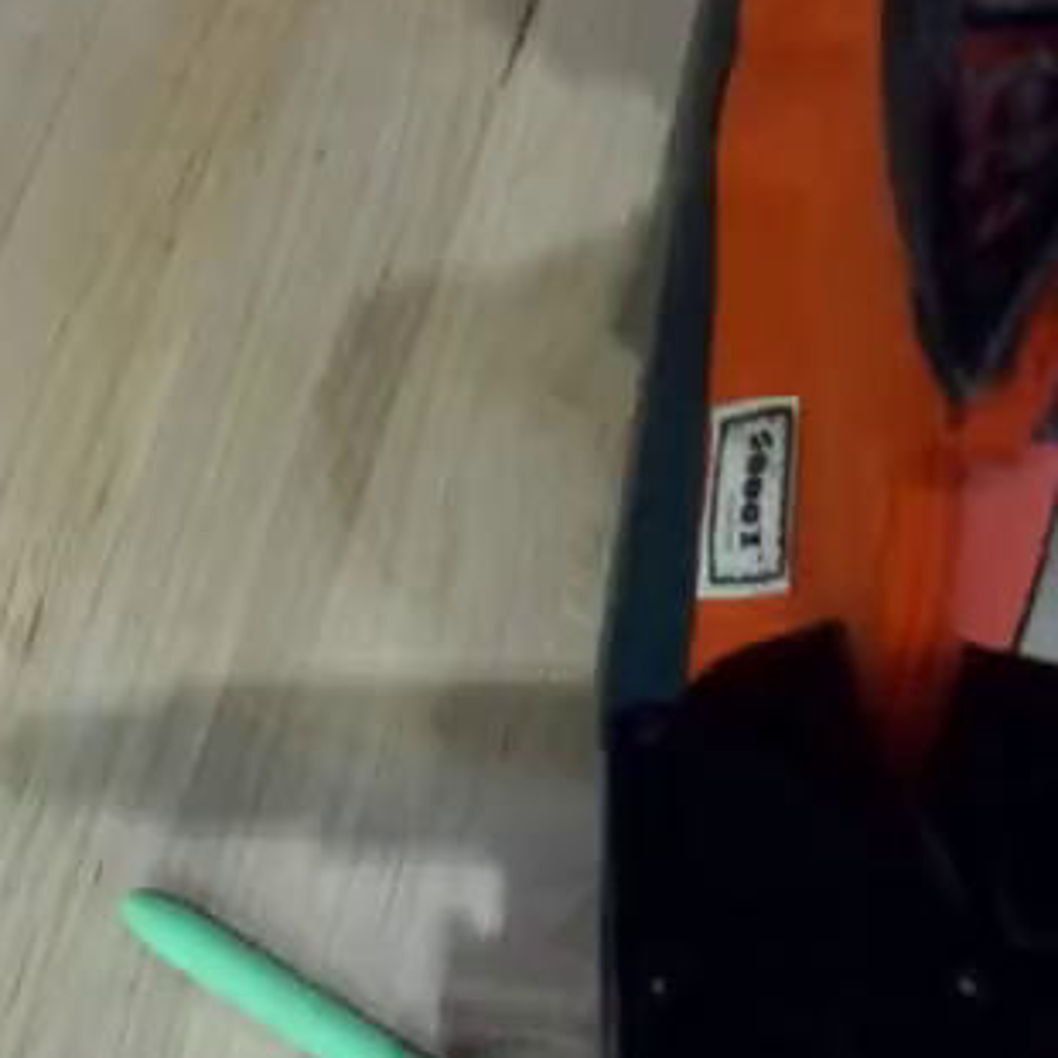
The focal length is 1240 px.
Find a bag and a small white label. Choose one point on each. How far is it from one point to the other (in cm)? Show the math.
Bag: pixel (817, 377), depth ~ 19.8 cm
Small white label: pixel (752, 496), depth ~ 20.5 cm
Offset in the image plane ~ 2.1 cm
Depth offset = 20.5 - 19.8 = 0.7 cm
Distance = sqrt(offset in the image plane**2 + depth offset**2) = sqrt(2.1**2 + 0.7**2) = 2.2 cm
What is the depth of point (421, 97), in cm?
28.5
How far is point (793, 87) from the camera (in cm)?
21.1
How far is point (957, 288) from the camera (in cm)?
16.5
